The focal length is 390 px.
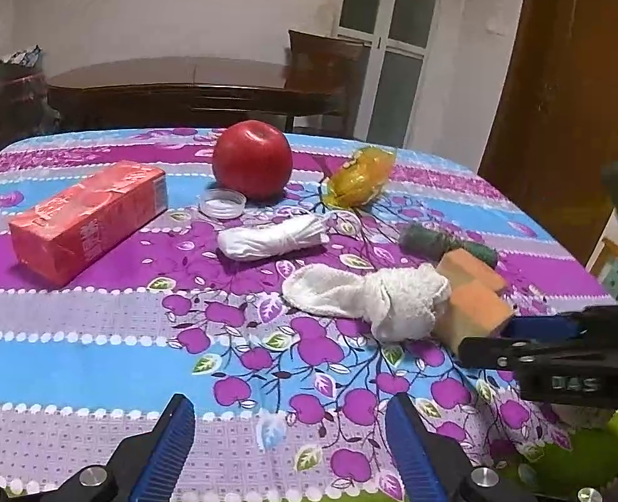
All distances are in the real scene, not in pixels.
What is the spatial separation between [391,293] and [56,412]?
19.6cm

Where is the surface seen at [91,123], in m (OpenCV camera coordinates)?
(-0.625, -0.394, 0.960)

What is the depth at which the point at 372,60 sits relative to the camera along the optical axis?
2.23 m

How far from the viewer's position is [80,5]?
4.987 feet

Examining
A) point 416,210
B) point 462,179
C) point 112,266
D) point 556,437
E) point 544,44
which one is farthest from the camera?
point 544,44

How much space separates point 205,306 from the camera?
0.23m

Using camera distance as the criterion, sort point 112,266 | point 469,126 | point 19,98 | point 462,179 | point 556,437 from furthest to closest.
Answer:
point 469,126 → point 19,98 → point 462,179 → point 112,266 → point 556,437

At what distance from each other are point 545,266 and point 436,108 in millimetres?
2322

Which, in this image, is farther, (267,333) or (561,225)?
(561,225)

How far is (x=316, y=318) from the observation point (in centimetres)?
24.4

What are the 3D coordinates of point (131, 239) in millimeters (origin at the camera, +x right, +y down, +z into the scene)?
(-138, -12, 280)

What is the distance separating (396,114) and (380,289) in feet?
8.15

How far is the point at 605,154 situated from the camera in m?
1.42

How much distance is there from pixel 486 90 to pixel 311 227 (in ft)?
7.19

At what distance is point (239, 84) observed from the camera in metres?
1.05

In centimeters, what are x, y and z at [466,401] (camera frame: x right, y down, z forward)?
(9.6, 8.7, 20.5)

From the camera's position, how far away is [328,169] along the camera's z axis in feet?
1.62

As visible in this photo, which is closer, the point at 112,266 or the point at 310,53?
the point at 112,266

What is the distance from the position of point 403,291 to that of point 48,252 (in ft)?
0.74

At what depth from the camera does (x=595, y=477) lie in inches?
6.31

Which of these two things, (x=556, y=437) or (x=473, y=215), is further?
(x=473, y=215)

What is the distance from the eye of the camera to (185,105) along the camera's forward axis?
0.98 m

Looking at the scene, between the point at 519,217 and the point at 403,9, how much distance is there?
7.141ft
